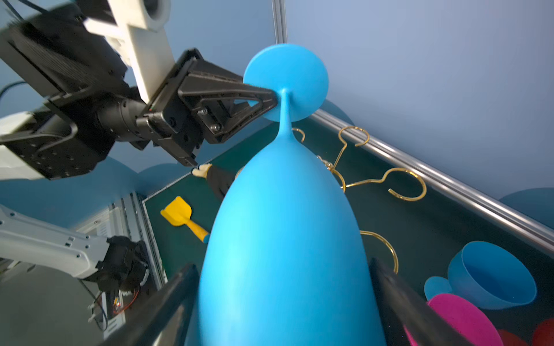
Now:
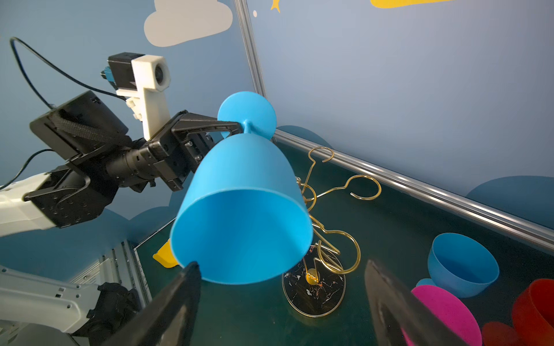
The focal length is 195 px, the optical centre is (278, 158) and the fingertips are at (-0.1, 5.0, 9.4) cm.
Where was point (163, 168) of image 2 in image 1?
[171, 145]
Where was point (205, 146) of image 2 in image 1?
[225, 113]
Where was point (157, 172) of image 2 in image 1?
[162, 146]
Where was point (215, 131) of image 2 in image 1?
[240, 99]
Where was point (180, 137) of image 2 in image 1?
[191, 103]
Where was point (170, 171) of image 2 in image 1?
[181, 149]
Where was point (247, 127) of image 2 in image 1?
[285, 100]
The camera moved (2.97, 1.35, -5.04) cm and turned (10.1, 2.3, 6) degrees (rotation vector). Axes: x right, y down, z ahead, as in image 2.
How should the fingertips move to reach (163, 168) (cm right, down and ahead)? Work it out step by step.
In image 1: (171, 145)
Lens distortion: small, but non-square pixels can throw off triangulation
Depth by eye ≈ 23.4 cm
Right of the camera = (x - centre x) × depth / focal length = (163 - 278) × 23.4 / 195 = -13.8 cm
Down from the camera = (y - centre y) × depth / focal length = (168 - 158) × 23.4 / 195 = 1.2 cm
From the fingertips = (right, down, depth) - fingertips = (-13.8, 1.2, 23.4) - (-0.1, 5.0, 9.4) = (-13.7, -3.8, 14.0) cm
If I closed now, would that point be between the fingertips? no
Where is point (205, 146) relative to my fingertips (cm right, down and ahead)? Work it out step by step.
In image 1: (225, 113)
Lens distortion: small
Corrected for the turn = (225, 113) rotated by (-10.1, -2.3, -6) degrees = (215, 154)
Disparity in x = 215 - 205 = 10 px
Pixels from centre = 215 - 278 = -63 px
Depth = (focal length × move right - pixels from centre × move ahead) / disparity = (195 × 2.97 - (-63) × (-5.04)) / 10 = (579.15 - 317.52) / 10 = 261.63 / 10 = 26.2 cm
Right of the camera = (x - centre x) × depth / focal length = (205 - 278) × 26.2 / 195 = -9.8 cm
Down from the camera = (y - centre y) × depth / focal length = (146 - 158) × 26.2 / 195 = -1.6 cm
From the fingertips = (right, down, depth) - fingertips = (-9.8, -1.6, 26.2) - (-0.1, 5.0, 9.4) = (-9.7, -6.6, 16.8) cm
If I closed now, would that point be between the fingertips? no
